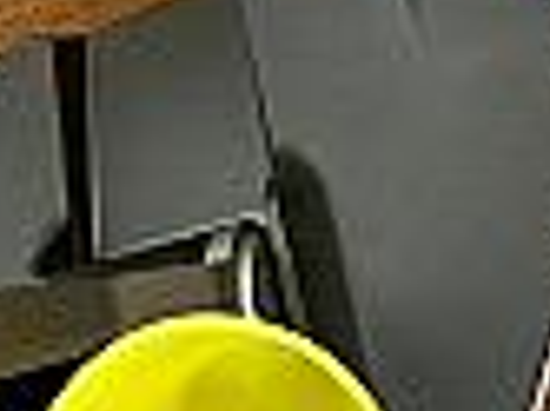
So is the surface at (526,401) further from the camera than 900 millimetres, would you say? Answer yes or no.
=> No
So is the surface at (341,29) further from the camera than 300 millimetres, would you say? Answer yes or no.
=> Yes
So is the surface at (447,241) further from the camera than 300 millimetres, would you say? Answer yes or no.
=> Yes
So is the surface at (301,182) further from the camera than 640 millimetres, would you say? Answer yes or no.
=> No
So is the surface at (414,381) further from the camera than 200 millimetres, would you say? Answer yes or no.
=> Yes
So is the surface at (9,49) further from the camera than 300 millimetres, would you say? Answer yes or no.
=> Yes
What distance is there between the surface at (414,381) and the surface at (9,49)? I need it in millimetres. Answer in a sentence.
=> From the surface at (414,381) to the surface at (9,49) it is 485 millimetres.
